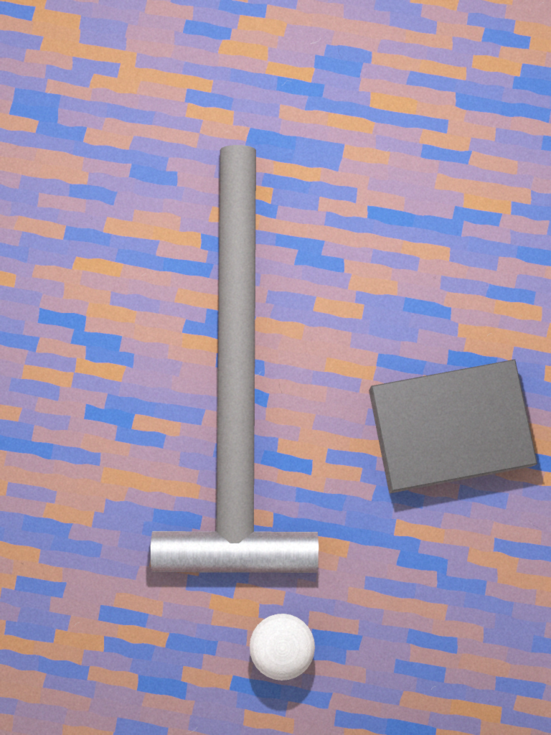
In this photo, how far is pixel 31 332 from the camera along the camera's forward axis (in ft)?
3.412

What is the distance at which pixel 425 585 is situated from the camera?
1.016 m

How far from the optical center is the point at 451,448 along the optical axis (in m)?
1.002

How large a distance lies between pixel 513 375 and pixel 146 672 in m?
0.315

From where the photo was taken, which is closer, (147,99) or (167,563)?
(167,563)

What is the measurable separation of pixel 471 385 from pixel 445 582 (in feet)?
0.438

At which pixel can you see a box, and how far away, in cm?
(452, 425), 100.4 cm

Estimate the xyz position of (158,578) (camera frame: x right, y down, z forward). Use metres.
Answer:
(-0.079, 0.142, 1.016)

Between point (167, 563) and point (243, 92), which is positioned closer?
point (167, 563)

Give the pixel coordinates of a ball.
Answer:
(282, 647)

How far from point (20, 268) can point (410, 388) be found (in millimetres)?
282

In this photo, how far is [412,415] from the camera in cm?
100.5

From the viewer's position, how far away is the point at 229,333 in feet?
3.331

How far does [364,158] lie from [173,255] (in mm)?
150

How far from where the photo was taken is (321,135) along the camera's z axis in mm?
1060

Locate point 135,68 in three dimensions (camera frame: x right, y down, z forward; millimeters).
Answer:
(-99, -211, 1067)

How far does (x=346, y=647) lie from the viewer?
101.0 centimetres

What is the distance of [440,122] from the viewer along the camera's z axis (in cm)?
106.1
